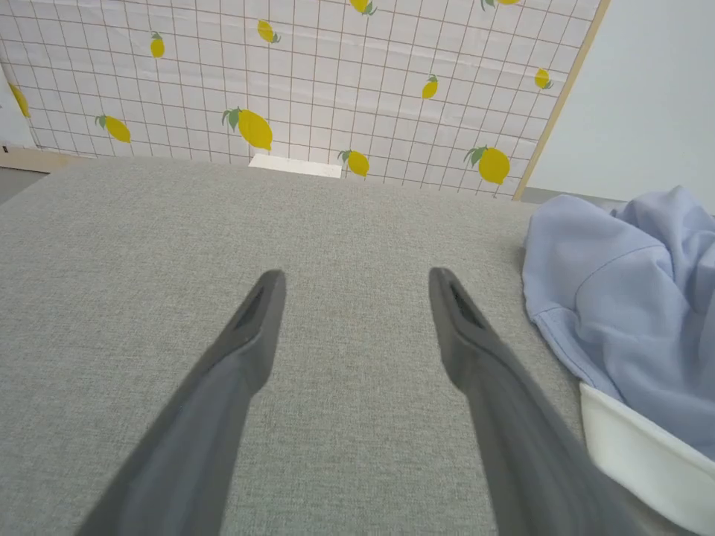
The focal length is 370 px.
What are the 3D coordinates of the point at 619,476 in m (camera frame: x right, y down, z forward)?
(0.128, 0.102, 0.178)

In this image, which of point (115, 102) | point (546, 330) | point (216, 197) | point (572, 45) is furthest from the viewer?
point (115, 102)

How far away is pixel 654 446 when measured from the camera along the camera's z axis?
0.178 m

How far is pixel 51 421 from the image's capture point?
16.4 cm

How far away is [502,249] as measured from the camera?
32.4 cm

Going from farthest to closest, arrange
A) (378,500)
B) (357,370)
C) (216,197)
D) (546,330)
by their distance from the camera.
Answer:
(216,197)
(546,330)
(357,370)
(378,500)

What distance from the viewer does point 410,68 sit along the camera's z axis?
2.487ft

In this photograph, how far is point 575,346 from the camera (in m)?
0.228

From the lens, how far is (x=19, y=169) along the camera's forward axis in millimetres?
919

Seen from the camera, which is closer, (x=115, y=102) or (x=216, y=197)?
(x=216, y=197)

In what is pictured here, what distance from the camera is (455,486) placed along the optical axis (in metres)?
0.173

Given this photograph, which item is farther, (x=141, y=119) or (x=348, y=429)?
(x=141, y=119)

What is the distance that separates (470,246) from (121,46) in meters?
0.858

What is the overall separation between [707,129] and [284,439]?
143.1cm

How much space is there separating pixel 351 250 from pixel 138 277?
0.155 m

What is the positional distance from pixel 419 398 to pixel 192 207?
246 mm

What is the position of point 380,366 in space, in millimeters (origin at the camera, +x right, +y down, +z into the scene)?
(13, 57, 213)

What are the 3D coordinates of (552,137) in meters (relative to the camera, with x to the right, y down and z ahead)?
(0.561, -0.378, 1.037)

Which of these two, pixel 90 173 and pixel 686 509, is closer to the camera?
pixel 686 509

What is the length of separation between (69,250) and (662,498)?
38.7 centimetres

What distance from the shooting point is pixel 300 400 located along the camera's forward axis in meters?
0.191

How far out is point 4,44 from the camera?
711 mm

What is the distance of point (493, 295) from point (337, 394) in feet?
0.472
